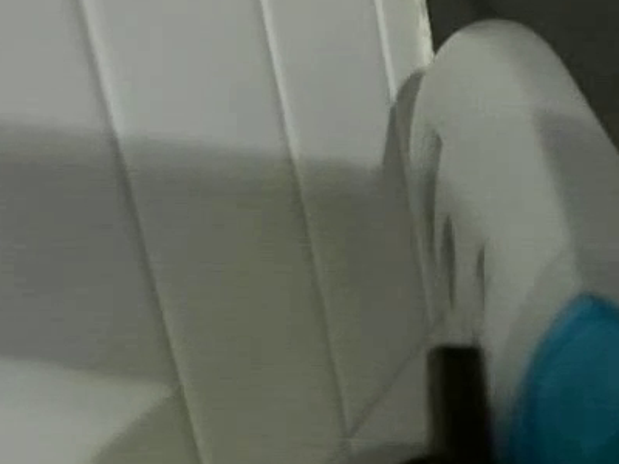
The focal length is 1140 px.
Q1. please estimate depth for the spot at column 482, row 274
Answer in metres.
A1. 0.191 metres

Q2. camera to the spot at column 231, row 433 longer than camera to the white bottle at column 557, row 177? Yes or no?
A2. Yes

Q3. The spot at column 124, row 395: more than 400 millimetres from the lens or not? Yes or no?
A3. No

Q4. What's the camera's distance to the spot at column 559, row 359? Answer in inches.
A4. 5.6 inches

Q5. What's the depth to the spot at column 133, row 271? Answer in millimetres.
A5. 264 millimetres

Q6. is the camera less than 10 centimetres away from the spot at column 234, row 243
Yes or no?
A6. No

